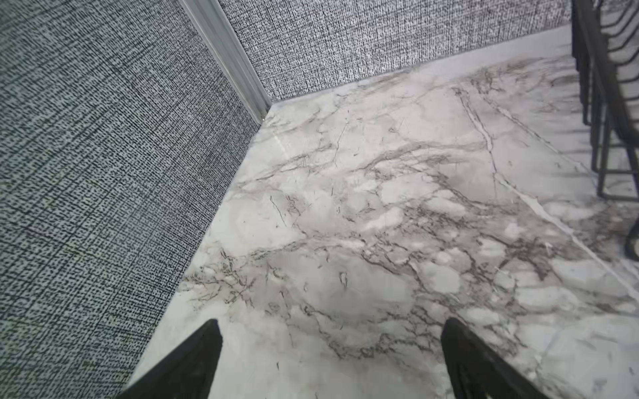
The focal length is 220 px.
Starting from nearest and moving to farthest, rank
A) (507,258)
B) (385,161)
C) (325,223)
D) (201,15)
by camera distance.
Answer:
(507,258) → (325,223) → (385,161) → (201,15)

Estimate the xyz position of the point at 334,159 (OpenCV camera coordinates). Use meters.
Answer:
(0.009, -0.058, 0.306)

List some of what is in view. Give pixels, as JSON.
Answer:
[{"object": "dish rack", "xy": [603, 113]}]

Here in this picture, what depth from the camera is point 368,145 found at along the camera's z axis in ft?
0.981

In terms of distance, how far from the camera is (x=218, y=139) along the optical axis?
0.430 meters

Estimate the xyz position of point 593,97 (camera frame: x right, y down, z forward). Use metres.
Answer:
(0.185, -0.071, 0.155)

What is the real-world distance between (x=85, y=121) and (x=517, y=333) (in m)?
0.454

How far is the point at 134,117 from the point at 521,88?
0.495m

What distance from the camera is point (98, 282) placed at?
0.258m

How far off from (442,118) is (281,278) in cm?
26.4

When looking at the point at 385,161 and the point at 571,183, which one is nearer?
the point at 571,183

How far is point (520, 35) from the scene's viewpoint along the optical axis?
1.159 ft

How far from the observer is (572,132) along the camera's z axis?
0.695 feet

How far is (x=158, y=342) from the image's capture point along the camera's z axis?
0.236 metres

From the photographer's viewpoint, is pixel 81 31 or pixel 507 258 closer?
pixel 507 258

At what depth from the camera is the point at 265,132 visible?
1.357ft

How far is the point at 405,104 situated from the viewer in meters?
0.321

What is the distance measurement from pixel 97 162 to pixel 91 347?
0.196 metres
